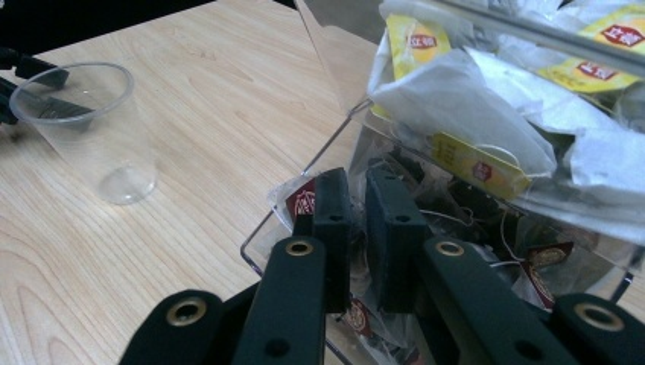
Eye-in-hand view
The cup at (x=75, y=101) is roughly 6cm across.
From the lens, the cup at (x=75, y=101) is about 24cm away.
